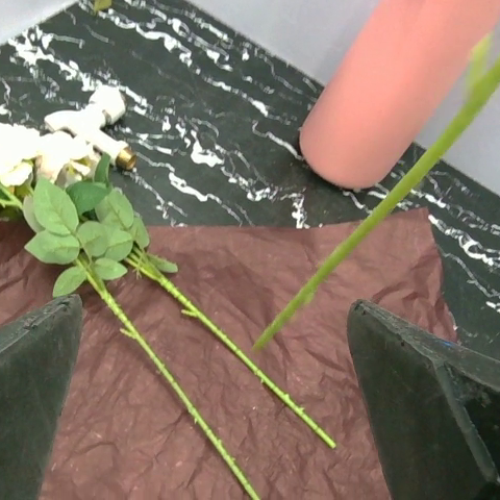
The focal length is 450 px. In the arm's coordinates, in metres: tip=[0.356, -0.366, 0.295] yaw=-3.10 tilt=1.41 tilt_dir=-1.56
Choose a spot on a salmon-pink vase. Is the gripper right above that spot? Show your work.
Salmon-pink vase: at (407, 57)
Going straight down, the gripper lands at: (144, 435)
Gap right in the picture ≈ 0.198 m
Gap up in the picture ≈ 0.305 m
Picture right, in the arm's axes = (cos(yaw), sin(yaw)) = (cos(-3.10), sin(-3.10)) = (-0.999, -0.042)
Picture up, in the arm's axes = (-sin(yaw), cos(yaw)) = (0.042, -0.999)
Move = gap right * picture right + gap up * picture up = 0.198 * (-0.999, -0.042) + 0.305 * (0.042, -0.999) = (-0.185, -0.313) m
Target = tip + move = (0.356, -0.366) + (-0.185, -0.313) = (0.171, -0.679) m
Distance to move = sqrt((-0.185)^2 + (-0.313)^2) = 0.364 m
Lined up (within 0.02 m)? 0.364 >= 0.02, so no
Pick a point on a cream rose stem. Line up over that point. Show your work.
Cream rose stem: at (131, 332)
Going straight down, the gripper lands at: (144, 435)
Gap right in the picture ≈ -0.021 m
Gap up in the picture ≈ 0.080 m
Picture right, in the arm's axes = (cos(yaw), sin(yaw)) = (cos(-3.10), sin(-3.10)) = (-0.999, -0.042)
Picture up, in the arm's axes = (-sin(yaw), cos(yaw)) = (0.042, -0.999)
Move = gap right * picture right + gap up * picture up = -0.021 * (-0.999, -0.042) + 0.080 * (0.042, -0.999) = (0.024, -0.079) m
Target = tip + move = (0.356, -0.366) + (0.024, -0.079) = (0.380, -0.445) m
Distance to move = sqrt(0.024^2 + (-0.079)^2) = 0.083 m
Lined up before the move (within 0.02 m)? 0.083 >= 0.02, so no
